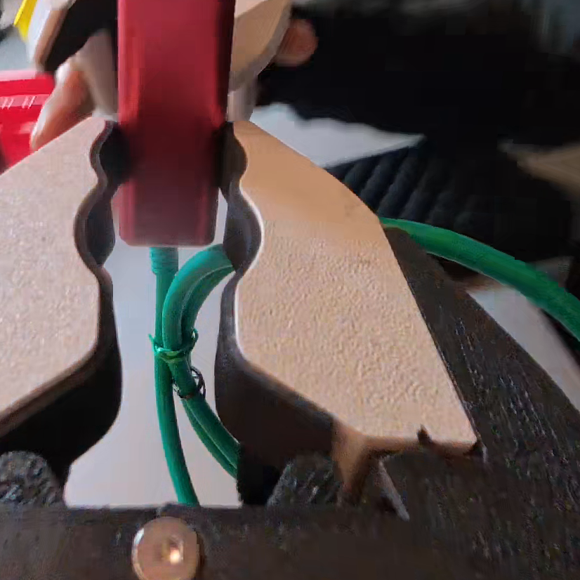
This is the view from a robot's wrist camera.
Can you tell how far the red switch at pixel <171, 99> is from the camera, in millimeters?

111 mm

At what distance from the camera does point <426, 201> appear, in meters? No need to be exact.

0.40 m

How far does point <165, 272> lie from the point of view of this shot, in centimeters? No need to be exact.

17 cm

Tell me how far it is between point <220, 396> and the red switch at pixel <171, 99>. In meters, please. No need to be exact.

0.06 m

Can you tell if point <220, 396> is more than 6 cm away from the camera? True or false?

true

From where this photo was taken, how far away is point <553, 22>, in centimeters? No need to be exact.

38 cm

